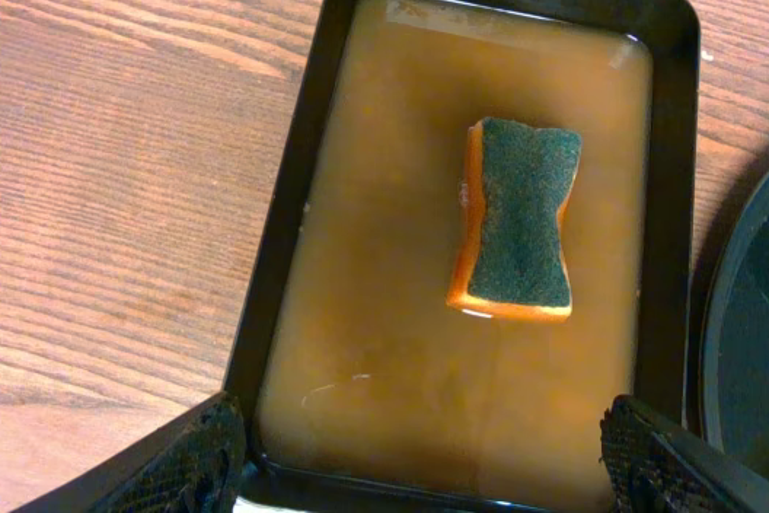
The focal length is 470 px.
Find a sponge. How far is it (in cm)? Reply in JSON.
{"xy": [510, 284], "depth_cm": 21.0}
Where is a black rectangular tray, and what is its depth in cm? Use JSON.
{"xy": [645, 12], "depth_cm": 24.9}
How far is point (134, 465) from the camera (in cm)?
6.4
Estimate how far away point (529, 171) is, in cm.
22.0
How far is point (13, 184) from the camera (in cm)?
23.5
